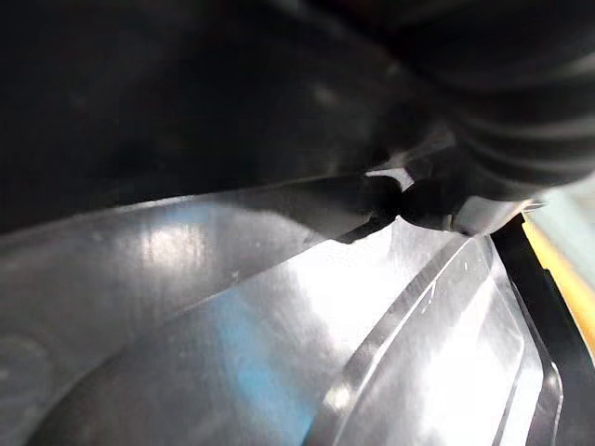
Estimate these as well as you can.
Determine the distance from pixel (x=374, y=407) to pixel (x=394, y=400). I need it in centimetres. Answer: 1.0 cm
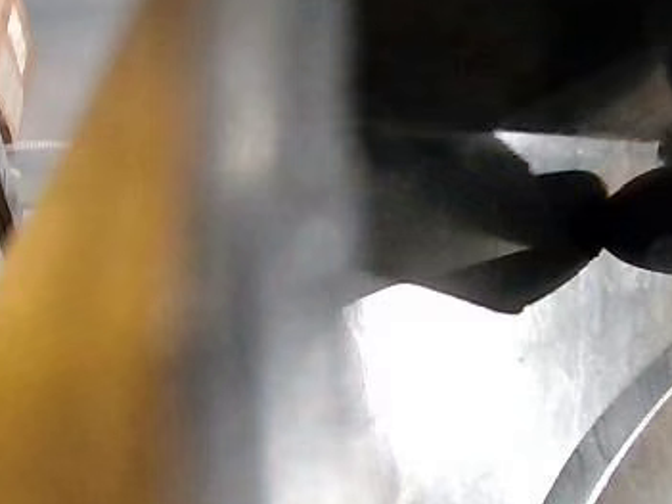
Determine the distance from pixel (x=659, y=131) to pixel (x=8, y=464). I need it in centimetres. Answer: 8.4 cm
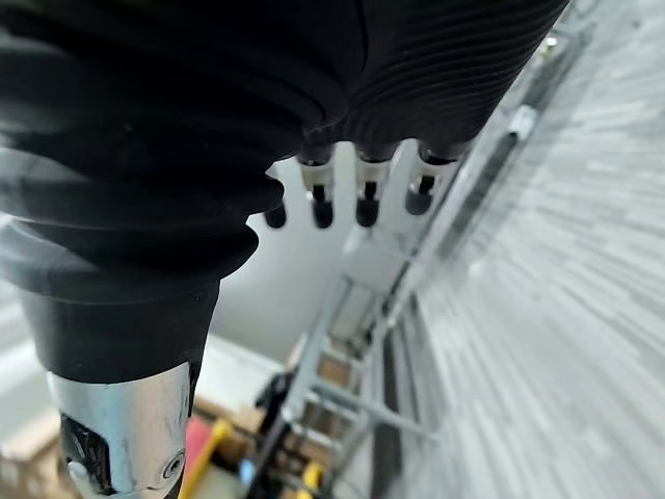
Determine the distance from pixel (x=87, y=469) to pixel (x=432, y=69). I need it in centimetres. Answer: 12.6 cm
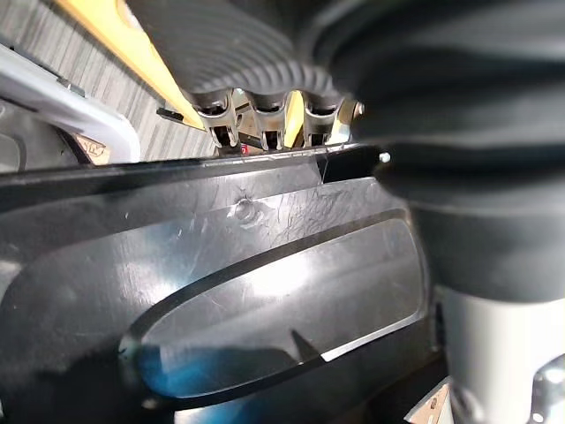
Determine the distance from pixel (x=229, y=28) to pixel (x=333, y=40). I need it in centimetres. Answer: 2.8 cm
